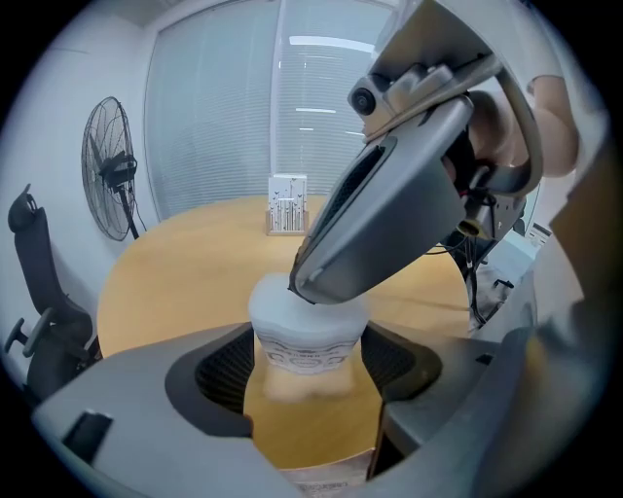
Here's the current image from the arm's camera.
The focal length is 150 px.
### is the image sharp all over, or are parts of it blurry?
it's a bit soft overall, with the right edge noticeably blurry.

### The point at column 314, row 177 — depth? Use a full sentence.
The distance from the camera to the point at column 314, row 177 is 866mm.

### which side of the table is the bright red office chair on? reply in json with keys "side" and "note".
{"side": "left", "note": "the office chair is dark, not bright red"}

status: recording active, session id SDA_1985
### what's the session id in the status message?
SDA_1985

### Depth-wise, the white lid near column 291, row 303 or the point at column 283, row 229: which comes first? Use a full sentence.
Between the point at column 283, row 229 and the white lid near column 291, row 303, the nearer to the camera turns out to be the white lid near column 291, row 303.

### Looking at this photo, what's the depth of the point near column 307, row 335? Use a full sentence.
The range from the camera to the point near column 307, row 335 is 72mm.

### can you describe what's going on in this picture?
a gripper at the bottom of the view is holding a whitish translucent container over a light wooden table, while a second grey gripper reaches in from the right and touches near its top. behind them there's a small stand with a white patterned card or box, plus a window with blinds. a black fan and a dark office chair are off to the left.

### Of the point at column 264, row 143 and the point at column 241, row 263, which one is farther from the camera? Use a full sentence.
When the point at column 241, row 263 and the point at column 264, row 143 are compared by camera distance, the farther is the point at column 264, row 143.

